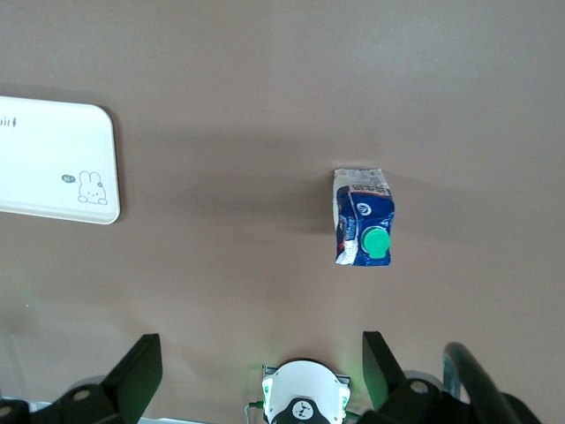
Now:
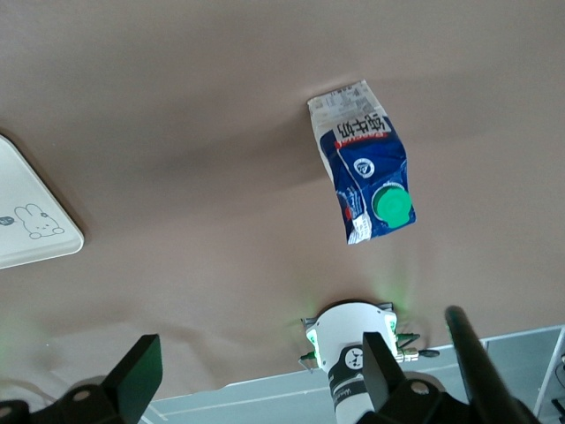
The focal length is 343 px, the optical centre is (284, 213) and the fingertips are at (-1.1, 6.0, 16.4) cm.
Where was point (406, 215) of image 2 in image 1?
[383, 252]
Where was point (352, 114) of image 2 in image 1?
[365, 182]
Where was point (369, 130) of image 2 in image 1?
[374, 191]
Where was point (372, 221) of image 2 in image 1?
[359, 248]
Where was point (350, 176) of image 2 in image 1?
[352, 209]
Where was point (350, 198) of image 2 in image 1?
[348, 223]
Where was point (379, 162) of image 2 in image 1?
[375, 208]
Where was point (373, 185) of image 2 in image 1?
[366, 221]
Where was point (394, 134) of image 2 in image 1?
[390, 198]
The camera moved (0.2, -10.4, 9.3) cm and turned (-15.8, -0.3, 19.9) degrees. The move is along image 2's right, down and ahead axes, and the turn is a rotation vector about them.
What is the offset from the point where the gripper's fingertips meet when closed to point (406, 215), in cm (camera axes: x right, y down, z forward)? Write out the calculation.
Same point in image 1: (383, 252)
Lens distortion: small
Without the rotation = (383, 252) rotated by (15.8, 0.3, -19.9) degrees = (378, 121)
Shift in y = 121 - 215 = -94 px
Pixels from centre = 121 - 213 = -92 px
Depth = (focal length * move down - pixels from centre * move ahead) / shift = (343 * (-10.4) - (-92) * 9.3) / (-94) = (-3567.2 - (-855.6)) / (-94) = -2711.6 / (-94) = 28.8 cm
Right of the camera = (x - centre x) * depth / focal length = (406 - 284) * 28.8 / 343 = 10.2 cm
Down from the camera = (y - centre y) * depth / focal length = (215 - 213) * 28.8 / 343 = 0.2 cm
From the fingertips = (right, down, depth) - fingertips = (10.2, 0.2, 28.8) - (-1.1, 6.0, 16.4) = (11.3, -5.8, 12.4) cm
Would the fingertips close on that exact spot? no
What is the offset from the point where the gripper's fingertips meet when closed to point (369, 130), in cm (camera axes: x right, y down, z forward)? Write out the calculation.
Same point in image 1: (374, 191)
Lens distortion: small
Without the rotation = (374, 191) rotated by (15.8, 0.3, -19.9) degrees = (351, 61)
Shift in y = 61 - 130 = -69 px
Pixels from centre = 61 - 213 = -152 px
Depth = (focal length * move down - pixels from centre * move ahead) / shift = (343 * (-10.4) - (-152) * 9.3) / (-69) = (-3567.2 - (-1413.6)) / (-69) = -2153.6 / (-69) = 31.2 cm
Right of the camera = (x - centre x) * depth / focal length = (369 - 284) * 31.2 / 343 = 7.7 cm
Down from the camera = (y - centre y) * depth / focal length = (130 - 213) * 31.2 / 343 = -7.5 cm
From the fingertips = (right, down, depth) - fingertips = (7.7, -7.5, 31.2) - (-1.1, 6.0, 16.4) = (8.8, -13.5, 14.8) cm
Would the fingertips close on that exact spot? no
